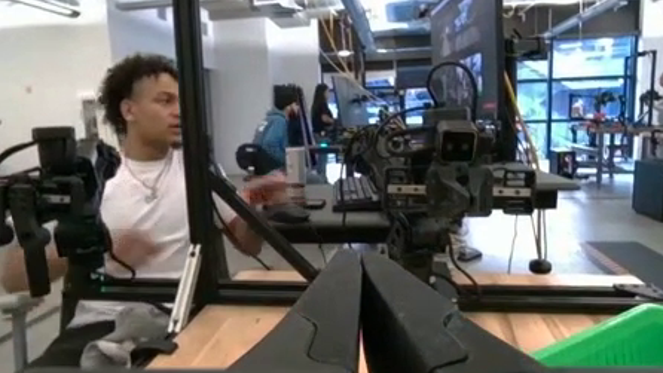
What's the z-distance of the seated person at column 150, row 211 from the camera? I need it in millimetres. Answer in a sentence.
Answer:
Looking through the camera, the seated person at column 150, row 211 is about 946 mm away.
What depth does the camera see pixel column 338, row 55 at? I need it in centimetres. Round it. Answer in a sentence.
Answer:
Looking through the camera, pixel column 338, row 55 is about 549 cm away.
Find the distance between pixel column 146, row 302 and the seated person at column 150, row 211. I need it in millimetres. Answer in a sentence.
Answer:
As the crow flies, pixel column 146, row 302 to the seated person at column 150, row 211 is 179 mm.
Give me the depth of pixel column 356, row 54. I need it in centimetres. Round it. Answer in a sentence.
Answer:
The camera is separated from pixel column 356, row 54 by 547 cm.
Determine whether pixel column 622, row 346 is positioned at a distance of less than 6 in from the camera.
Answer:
no
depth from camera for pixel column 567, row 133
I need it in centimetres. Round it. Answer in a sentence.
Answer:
Along the camera's viewing axis, pixel column 567, row 133 is 573 cm out.
